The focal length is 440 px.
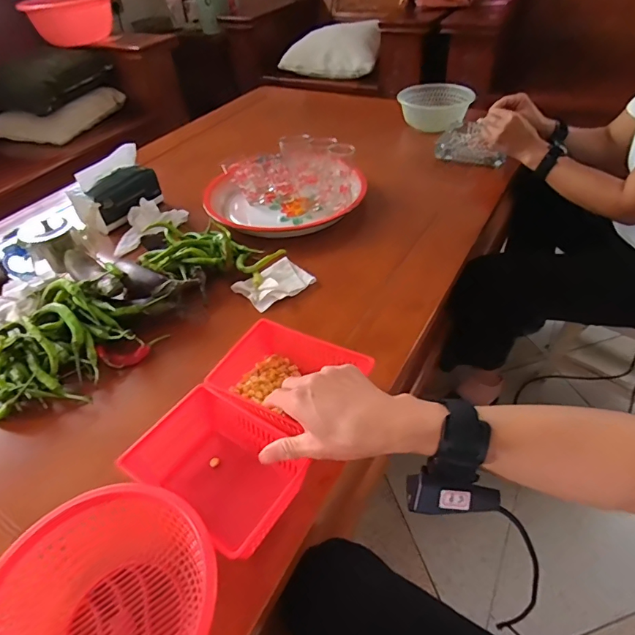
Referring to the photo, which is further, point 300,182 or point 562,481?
point 300,182

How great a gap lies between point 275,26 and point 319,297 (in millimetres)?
2025

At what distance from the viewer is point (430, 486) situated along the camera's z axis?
35.4cm

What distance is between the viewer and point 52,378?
557 mm

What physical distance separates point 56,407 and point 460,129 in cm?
98.9

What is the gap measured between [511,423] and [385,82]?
178.3cm

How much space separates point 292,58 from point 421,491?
6.762 feet

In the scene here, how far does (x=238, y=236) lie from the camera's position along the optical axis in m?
0.795

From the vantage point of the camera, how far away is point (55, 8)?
1722 millimetres

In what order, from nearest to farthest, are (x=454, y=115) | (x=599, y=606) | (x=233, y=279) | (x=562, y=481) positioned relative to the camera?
(x=562, y=481), (x=233, y=279), (x=599, y=606), (x=454, y=115)

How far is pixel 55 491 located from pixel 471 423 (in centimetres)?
45.8

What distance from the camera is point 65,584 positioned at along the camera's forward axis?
38.7 cm

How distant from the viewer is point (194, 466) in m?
0.463

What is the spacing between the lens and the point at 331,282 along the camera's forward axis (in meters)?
0.689

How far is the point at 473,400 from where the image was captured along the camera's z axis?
107.3 centimetres

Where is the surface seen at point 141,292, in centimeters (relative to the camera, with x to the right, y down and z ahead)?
(-25.6, -3.7, 64.4)

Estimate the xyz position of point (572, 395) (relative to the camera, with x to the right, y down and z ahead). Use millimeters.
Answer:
(661, 202, 1148)

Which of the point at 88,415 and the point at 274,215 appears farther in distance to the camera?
the point at 274,215

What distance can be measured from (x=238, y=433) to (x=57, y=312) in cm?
31.0

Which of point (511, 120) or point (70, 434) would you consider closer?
point (70, 434)

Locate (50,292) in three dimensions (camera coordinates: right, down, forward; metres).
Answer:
(-0.379, -0.036, 0.628)

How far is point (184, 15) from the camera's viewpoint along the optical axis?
7.803ft

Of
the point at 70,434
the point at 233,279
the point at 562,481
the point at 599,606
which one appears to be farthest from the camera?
the point at 599,606
